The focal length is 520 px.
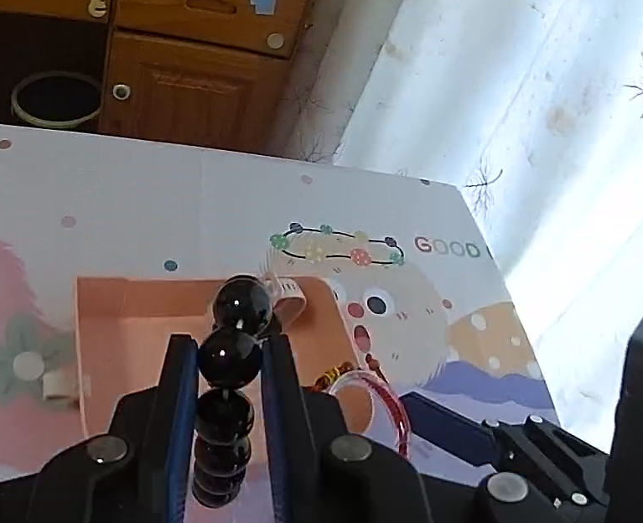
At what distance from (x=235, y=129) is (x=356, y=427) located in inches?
32.15

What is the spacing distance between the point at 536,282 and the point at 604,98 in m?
0.19

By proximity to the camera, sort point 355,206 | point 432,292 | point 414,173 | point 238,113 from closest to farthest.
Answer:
point 432,292 < point 355,206 < point 414,173 < point 238,113

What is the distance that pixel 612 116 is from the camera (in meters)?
0.39

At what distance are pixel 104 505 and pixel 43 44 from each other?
128.4cm

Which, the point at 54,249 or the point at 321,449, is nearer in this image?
the point at 321,449

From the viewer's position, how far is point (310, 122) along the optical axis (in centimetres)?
83.4

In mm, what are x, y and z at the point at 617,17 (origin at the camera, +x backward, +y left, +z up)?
(-353, -265, 195)

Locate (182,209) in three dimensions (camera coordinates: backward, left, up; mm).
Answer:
(-426, 118, 44)

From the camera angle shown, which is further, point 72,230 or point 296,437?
point 72,230

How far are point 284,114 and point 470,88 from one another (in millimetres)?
485

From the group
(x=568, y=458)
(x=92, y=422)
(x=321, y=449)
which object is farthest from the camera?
(x=92, y=422)

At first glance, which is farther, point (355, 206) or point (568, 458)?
point (355, 206)

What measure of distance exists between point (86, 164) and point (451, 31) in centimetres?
42.7

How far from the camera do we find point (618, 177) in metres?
0.39

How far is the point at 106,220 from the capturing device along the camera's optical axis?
388 millimetres

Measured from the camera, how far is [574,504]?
16.5 cm

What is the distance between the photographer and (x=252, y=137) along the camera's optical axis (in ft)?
3.41

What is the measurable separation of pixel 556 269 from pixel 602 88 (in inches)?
6.71

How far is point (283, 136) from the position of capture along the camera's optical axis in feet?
3.23

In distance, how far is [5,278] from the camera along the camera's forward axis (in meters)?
0.32

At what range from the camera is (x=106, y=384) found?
30.3 cm

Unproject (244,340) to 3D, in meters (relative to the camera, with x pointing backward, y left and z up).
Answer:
(-0.115, 0.017, -0.018)
